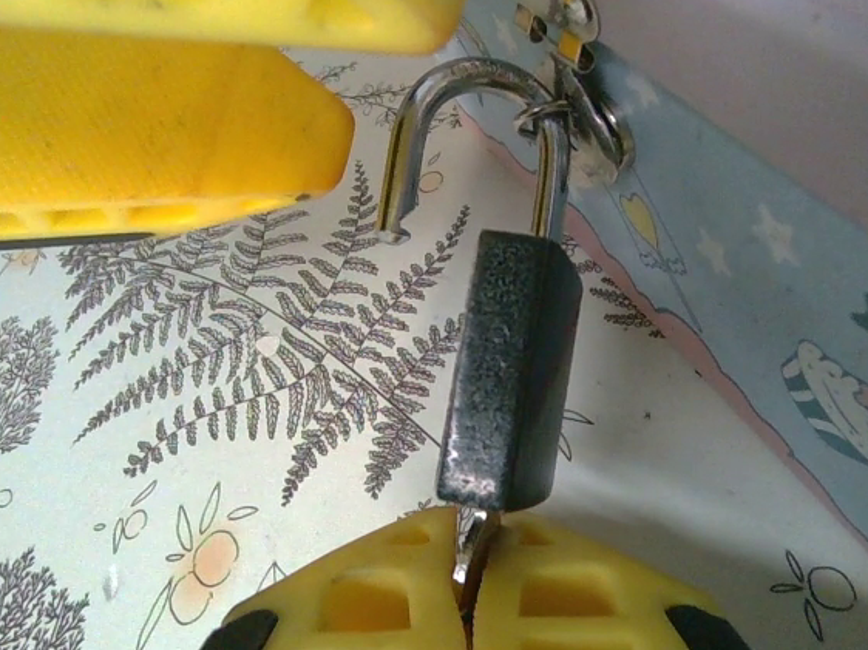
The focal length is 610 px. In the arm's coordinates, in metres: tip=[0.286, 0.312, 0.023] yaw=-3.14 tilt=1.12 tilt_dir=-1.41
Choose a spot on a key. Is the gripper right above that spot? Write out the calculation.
Key: at (473, 533)
Spot straight below the gripper: (488, 558)
Gap right in the image ≈ 0.006 m (as if seen from straight overhead; perspective puts the point's pixel left of the landing spot)
Gap up in the image ≈ -0.005 m (as if seen from straight overhead; perspective puts the point's pixel above the landing spot)
Image right, in the arm's axes = (cos(yaw), sin(yaw)) = (cos(-3.14), sin(-3.14)) = (-1.000, -0.002)
Image up, in the arm's axes = (-sin(yaw), cos(yaw)) = (0.002, -1.000)
Move = gap right × image right + gap up × image up = 0.006 × (-1.000, -0.002) + (-0.005) × (0.002, -1.000) = (-0.006, 0.005) m
Target = tip + move = (0.286, 0.312) + (-0.006, 0.005) = (0.280, 0.317) m
Length of the move = √((-0.006)² + 0.005²) = 0.008 m
Lined up (within 0.02 m)? 0.008 < 0.02, so yes
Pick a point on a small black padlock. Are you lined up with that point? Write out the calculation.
Small black padlock: at (510, 375)
Spot straight below the gripper: (488, 558)
Gap right in the image ≈ 0.016 m
Gap up in the image ≈ 0.007 m
Image right, in the arm's axes = (cos(yaw), sin(yaw)) = (cos(-3.14), sin(-3.14)) = (-1.000, -0.002)
Image up, in the arm's axes = (-sin(yaw), cos(yaw)) = (0.002, -1.000)
Move = gap right × image right + gap up × image up = 0.016 × (-1.000, -0.002) + 0.007 × (0.002, -1.000) = (-0.016, -0.007) m
Target = tip + move = (0.286, 0.312) + (-0.016, -0.007) = (0.270, 0.305) m
Length of the move = √((-0.016)² + (-0.007)²) = 0.017 m
Lined up (within 0.02 m)? 0.017 < 0.02, so yes
